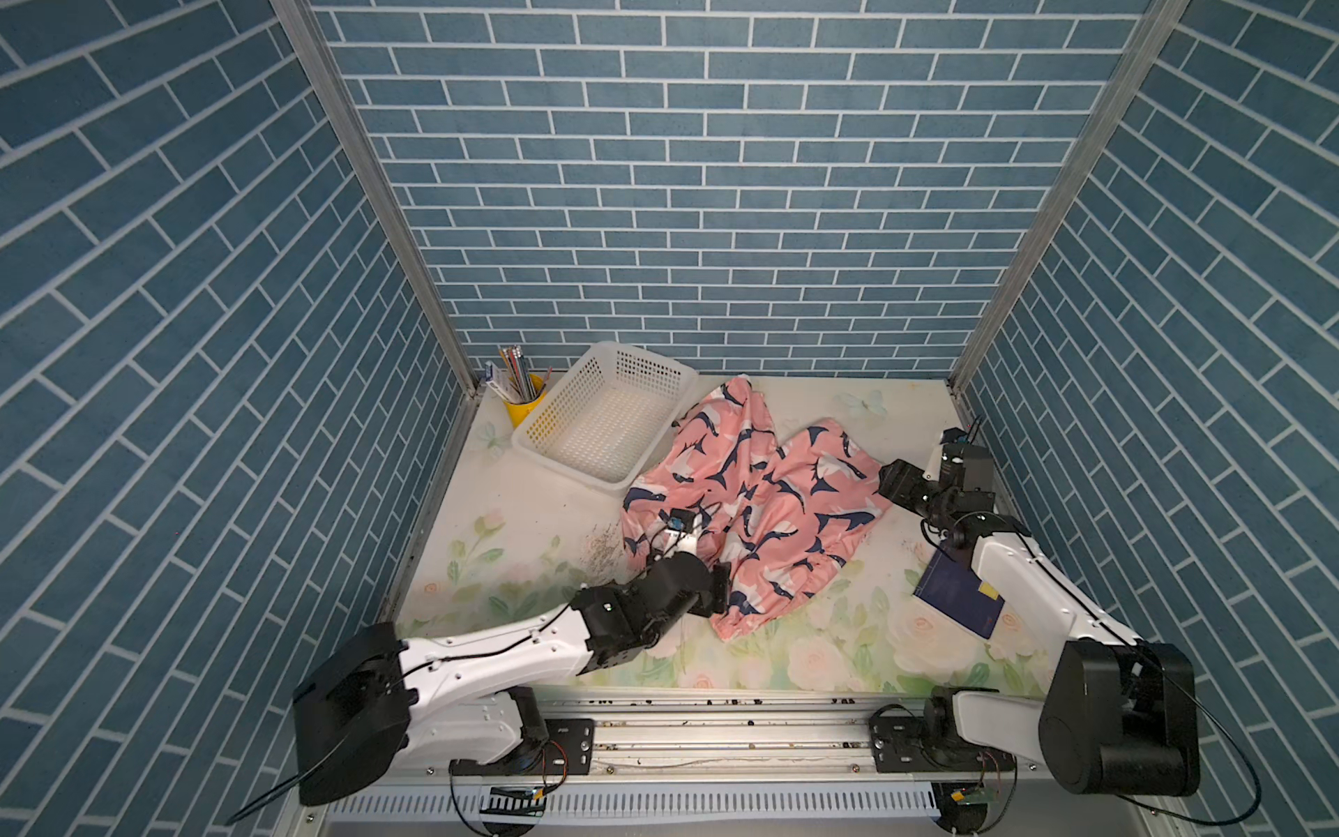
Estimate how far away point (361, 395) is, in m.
0.863
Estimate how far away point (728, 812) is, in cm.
70.6
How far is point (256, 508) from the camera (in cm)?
65.5
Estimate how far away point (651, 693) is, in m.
0.818
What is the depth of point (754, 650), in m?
0.845
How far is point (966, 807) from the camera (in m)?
0.712
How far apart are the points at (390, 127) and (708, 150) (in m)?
0.517
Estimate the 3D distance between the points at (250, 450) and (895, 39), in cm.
103.7
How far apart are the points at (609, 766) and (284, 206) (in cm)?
90.4
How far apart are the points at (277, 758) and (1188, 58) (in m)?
1.554
